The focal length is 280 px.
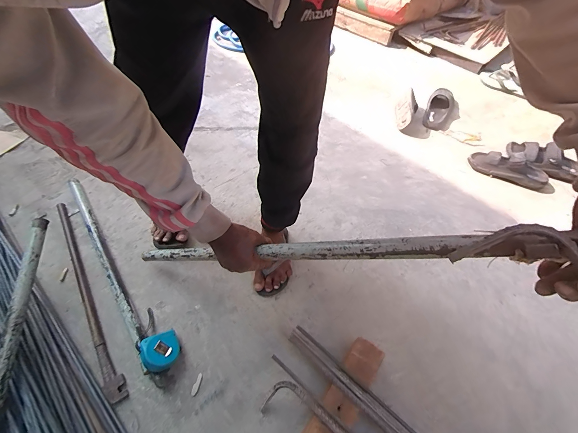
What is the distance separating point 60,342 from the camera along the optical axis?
0.658 m

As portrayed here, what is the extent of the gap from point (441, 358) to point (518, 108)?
1268 mm

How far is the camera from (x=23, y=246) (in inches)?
31.82

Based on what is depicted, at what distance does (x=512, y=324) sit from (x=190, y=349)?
0.831m

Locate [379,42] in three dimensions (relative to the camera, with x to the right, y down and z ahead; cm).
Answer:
(53.5, -102.9, 163.7)

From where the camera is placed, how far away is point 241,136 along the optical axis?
1223mm

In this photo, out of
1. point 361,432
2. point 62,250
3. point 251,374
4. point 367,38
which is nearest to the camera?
point 361,432

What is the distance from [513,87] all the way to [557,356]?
122.9 centimetres

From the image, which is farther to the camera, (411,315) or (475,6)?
(475,6)

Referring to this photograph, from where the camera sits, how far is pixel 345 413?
55.7 cm

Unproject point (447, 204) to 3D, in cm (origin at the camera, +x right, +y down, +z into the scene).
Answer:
(55.8, -4.2, 98.0)

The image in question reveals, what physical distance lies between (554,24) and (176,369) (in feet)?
2.655

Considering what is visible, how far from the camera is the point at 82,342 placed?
664mm

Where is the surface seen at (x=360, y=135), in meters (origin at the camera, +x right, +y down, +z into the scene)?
(0.329, -0.372, 1.274)

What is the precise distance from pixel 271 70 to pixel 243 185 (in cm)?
55.8

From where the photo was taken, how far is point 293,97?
0.532m

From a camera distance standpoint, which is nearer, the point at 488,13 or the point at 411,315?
the point at 411,315

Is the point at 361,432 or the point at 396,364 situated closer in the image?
the point at 361,432

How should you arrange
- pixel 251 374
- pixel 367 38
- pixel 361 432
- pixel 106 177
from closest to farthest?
1. pixel 106 177
2. pixel 361 432
3. pixel 251 374
4. pixel 367 38

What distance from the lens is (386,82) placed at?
5.022ft

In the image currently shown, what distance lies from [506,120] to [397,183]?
72.8 cm

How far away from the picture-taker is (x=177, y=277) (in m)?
0.777

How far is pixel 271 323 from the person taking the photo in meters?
0.714
